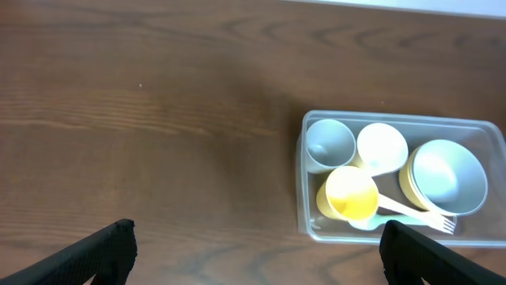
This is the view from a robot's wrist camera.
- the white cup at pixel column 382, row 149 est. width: 0.074 m
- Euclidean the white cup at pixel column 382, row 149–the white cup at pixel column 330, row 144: 0.080 m
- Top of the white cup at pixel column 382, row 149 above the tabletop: 0.092 m
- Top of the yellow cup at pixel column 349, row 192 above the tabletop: 0.090 m
